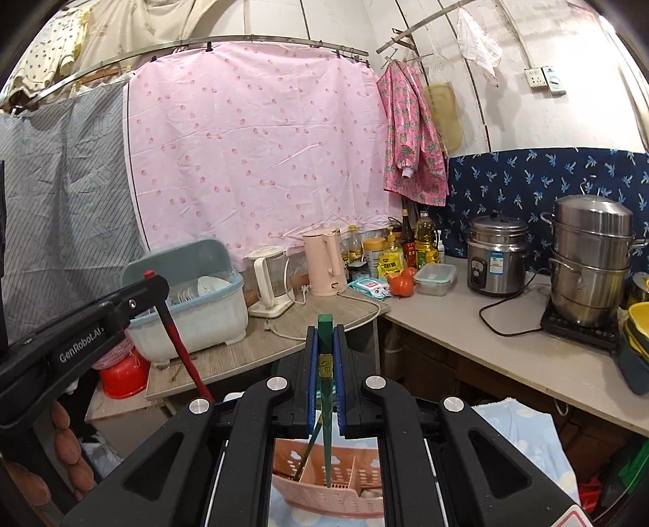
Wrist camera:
Camera distance of point (113, 283) (m)? Roughly is fine.

0.69 m.

Would you say point (394, 135) or point (470, 384) is farther from the camera?

Point (394, 135).

What is the depth value of point (169, 277) (m)? Roughly is fine.

0.76 m.

